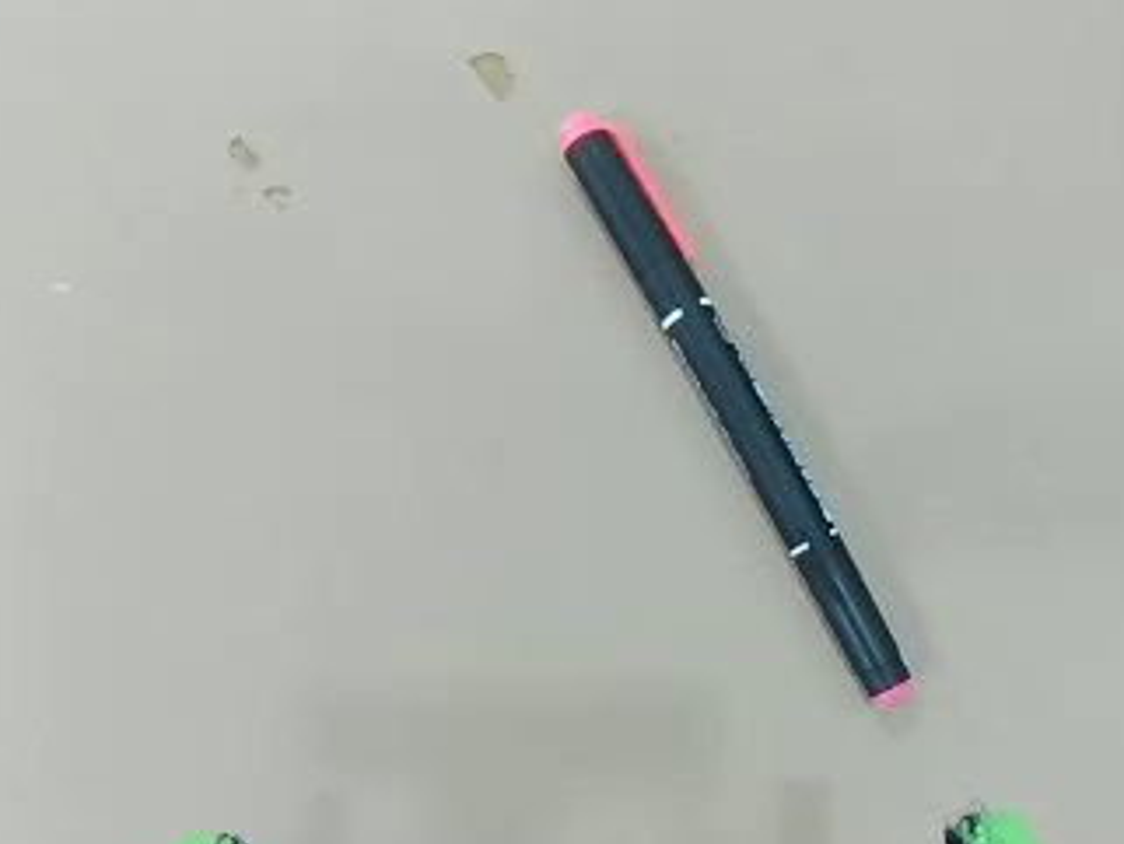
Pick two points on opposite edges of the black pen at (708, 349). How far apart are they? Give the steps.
Actual size ≈ 13.3 cm
Edges: (578, 117), (902, 695)
Size in pixels = √((902 - 578)² + (695 - 117)²) = 663 px
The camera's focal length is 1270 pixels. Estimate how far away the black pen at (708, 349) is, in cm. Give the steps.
Distance from the camera = focal length · actual size / size in pixels = 1270 · 13.3 / 663 = 25.5 cm
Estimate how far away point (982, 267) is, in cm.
24.7
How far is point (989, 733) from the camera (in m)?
0.237
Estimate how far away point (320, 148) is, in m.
0.270
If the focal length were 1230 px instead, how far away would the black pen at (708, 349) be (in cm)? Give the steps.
Distance from the camera = focal length · actual size / size in pixels = 1230 · 13.3 / 663 = 24.7 cm
